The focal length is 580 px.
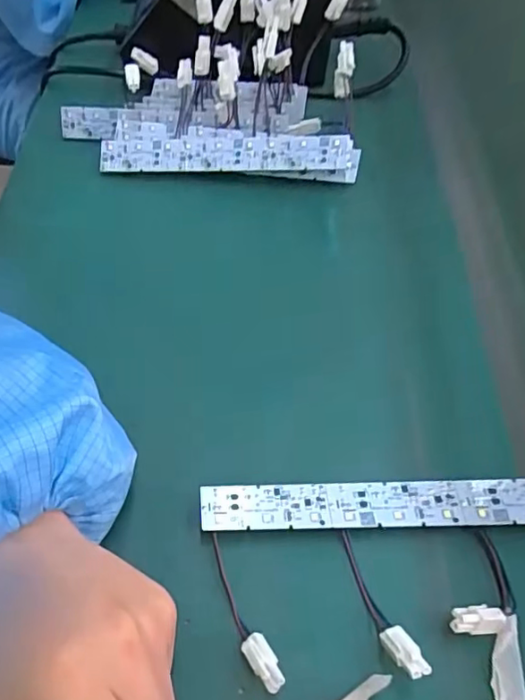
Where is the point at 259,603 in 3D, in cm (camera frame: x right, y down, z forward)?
(-0.3, 12.5, 27.2)

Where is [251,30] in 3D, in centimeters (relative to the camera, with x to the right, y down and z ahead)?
(-1.7, -25.8, 51.0)

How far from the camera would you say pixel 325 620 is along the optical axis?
0.877ft

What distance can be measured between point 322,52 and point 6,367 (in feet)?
1.414

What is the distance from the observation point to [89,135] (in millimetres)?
504

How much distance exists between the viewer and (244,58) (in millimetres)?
534

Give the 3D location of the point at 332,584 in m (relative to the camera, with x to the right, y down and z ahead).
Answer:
(0.031, 0.116, 0.280)

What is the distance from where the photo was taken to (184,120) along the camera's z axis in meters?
0.492

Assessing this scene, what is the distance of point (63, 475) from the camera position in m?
0.233

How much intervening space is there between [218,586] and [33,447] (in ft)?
0.403

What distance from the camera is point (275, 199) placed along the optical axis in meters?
0.455

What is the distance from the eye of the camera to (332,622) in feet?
0.875

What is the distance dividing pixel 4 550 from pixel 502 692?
22.1 cm

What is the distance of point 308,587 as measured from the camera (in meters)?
0.278

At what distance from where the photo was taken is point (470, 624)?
0.841 feet
